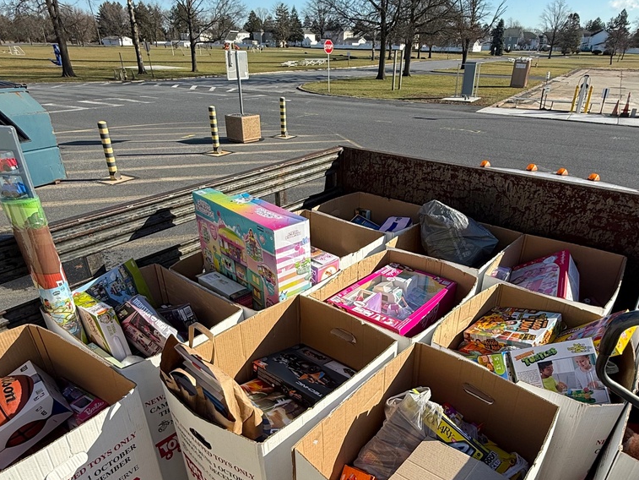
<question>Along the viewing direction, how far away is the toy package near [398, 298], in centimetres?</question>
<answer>192.6</answer>
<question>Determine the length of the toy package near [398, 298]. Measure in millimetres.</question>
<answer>447</answer>
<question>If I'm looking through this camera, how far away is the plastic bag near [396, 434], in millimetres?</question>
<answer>1500</answer>
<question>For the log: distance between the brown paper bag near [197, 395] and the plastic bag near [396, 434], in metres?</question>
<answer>0.532</answer>
